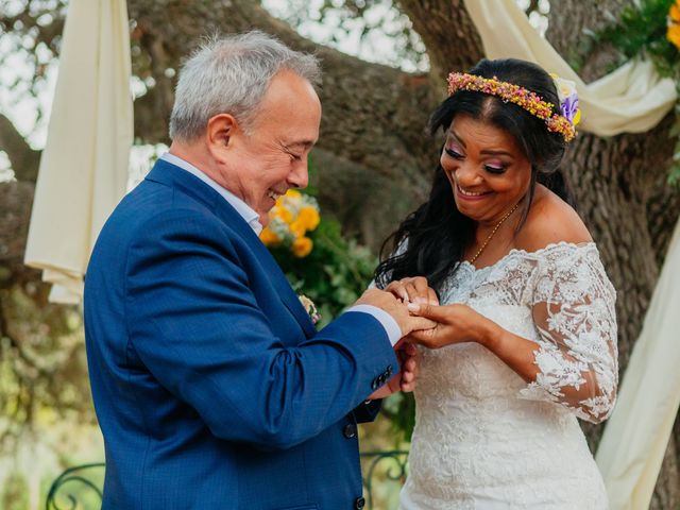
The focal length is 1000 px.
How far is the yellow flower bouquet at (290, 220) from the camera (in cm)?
449.6
